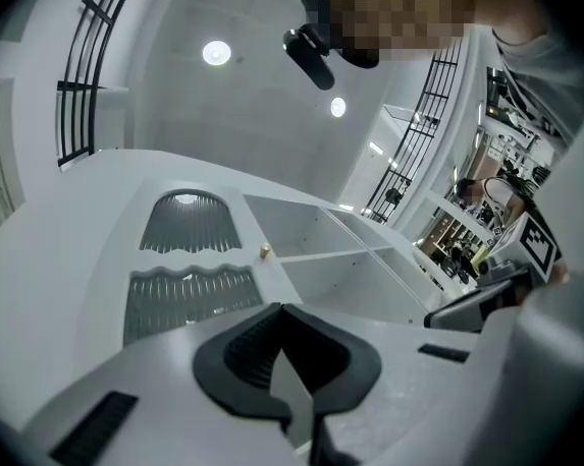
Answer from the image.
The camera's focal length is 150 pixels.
| the point at <372, 148> camera range | 4.97 metres |
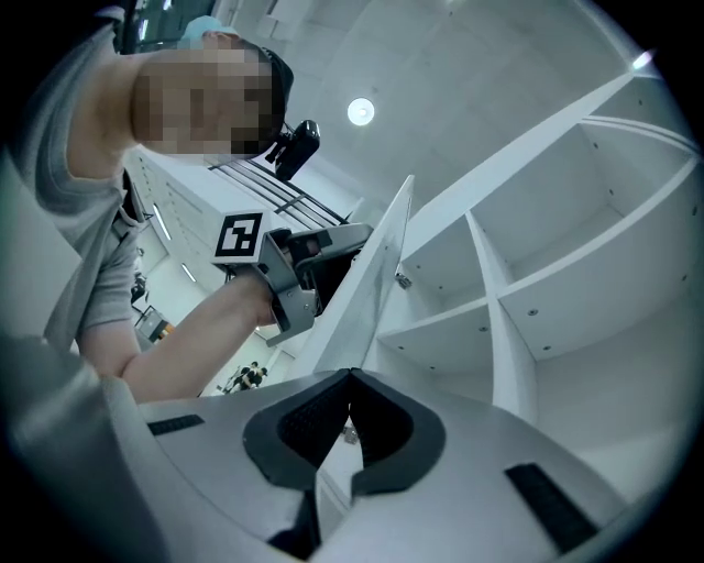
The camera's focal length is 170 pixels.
| the point at <436, 345> camera range | 0.31 metres |
